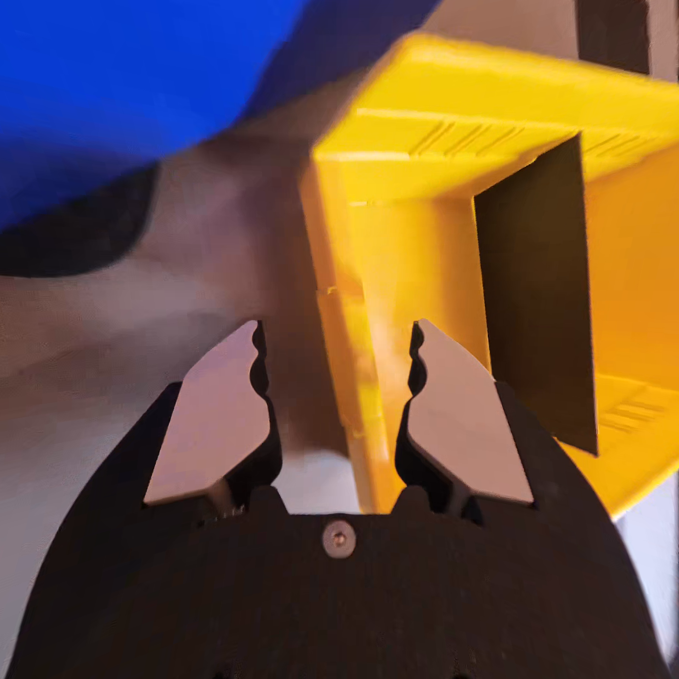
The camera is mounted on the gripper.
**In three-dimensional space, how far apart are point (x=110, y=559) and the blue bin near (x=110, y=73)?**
10.7cm

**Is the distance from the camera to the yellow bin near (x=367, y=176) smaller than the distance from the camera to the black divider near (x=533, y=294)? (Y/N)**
Y

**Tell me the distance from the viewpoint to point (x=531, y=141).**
15.6cm

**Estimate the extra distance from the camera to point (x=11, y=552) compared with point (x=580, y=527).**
8.0cm

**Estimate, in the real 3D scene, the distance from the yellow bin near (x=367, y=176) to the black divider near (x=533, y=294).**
14.4cm

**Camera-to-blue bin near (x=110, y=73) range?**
7.0cm

